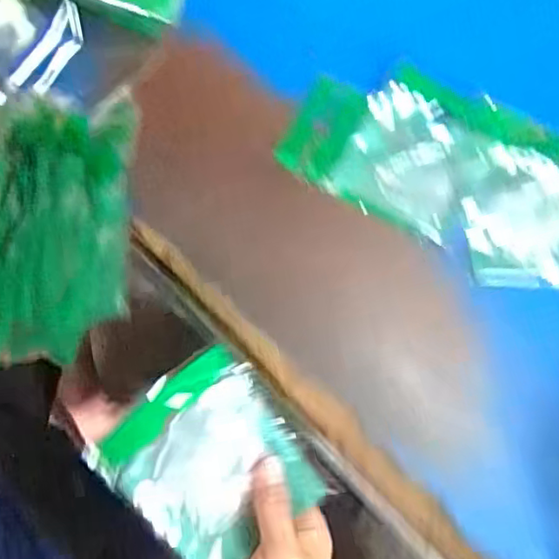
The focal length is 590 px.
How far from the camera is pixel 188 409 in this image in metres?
0.378

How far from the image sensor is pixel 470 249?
0.491m

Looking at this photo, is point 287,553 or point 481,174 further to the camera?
point 481,174

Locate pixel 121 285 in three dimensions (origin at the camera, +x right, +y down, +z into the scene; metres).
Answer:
(-0.097, 0.004, 0.347)

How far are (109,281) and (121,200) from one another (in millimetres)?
51

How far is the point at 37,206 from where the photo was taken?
341mm

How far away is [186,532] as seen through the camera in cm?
38.2

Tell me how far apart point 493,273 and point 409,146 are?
0.119 metres

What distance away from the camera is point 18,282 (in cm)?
33.5

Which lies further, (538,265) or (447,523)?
(538,265)

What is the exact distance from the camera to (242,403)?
1.297 feet

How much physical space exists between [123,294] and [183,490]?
0.137m

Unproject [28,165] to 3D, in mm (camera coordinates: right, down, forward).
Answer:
(-156, -71, 343)

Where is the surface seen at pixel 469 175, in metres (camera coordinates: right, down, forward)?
(0.150, -0.085, 0.501)

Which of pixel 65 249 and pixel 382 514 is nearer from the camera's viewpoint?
pixel 65 249

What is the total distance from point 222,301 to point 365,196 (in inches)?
5.78

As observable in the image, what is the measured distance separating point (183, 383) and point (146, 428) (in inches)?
1.44

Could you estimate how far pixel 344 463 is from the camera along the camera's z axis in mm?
425

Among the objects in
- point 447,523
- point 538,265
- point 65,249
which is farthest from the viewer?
point 538,265

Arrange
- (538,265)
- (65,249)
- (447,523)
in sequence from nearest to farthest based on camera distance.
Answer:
(65,249), (447,523), (538,265)

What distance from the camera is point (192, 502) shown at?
0.384 metres

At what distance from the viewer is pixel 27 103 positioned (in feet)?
1.423

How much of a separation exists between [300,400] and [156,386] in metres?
0.110
